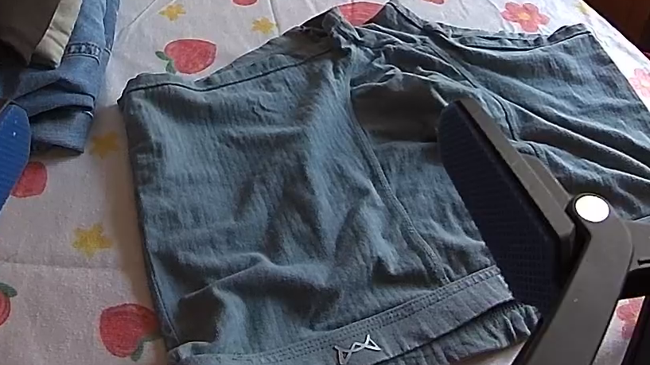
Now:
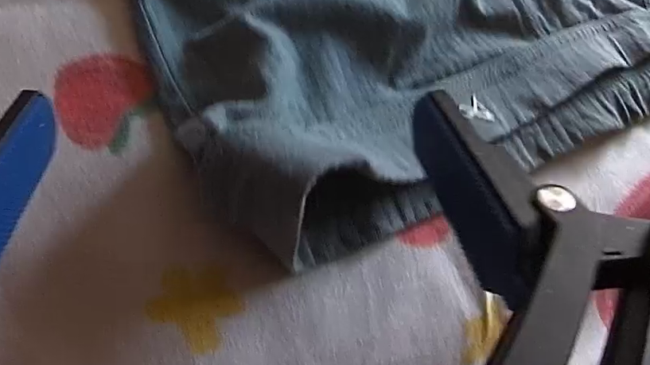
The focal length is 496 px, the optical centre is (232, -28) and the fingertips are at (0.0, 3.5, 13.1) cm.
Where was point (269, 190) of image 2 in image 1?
out of view
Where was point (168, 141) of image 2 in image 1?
[164, 356]
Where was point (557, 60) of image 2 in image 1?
[450, 302]
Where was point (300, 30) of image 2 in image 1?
[250, 295]
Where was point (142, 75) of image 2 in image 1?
[152, 317]
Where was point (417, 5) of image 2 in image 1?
[334, 276]
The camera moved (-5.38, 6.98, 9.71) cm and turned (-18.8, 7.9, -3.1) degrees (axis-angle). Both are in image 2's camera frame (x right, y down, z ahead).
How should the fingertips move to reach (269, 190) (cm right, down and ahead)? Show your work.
Same point in image 1: out of view, so can't triangulate
Depth ≈ 10.3 cm
Right of the camera ≈ 0.8 cm
Down from the camera ≈ 4.9 cm
Offset = (right, down, depth) − fingertips = (0.8, 4.9, 10.3) − (0.0, 3.5, 13.1) = (0.8, 1.4, -2.8) cm
If I closed now, would that point be between the fingertips? maybe
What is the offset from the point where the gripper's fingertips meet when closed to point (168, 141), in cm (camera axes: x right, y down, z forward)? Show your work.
Same point in image 1: (164, 356)
Lens distortion: too large to triangulate
Depth ≈ 14.2 cm
Right of the camera ≈ -1.9 cm
Down from the camera ≈ 5.1 cm
Offset = (right, down, depth) − fingertips = (-1.9, 5.1, 14.2) − (0.0, 3.5, 13.1) = (-1.9, 1.6, 1.1) cm
If I closed now, would that point be between the fingertips? no
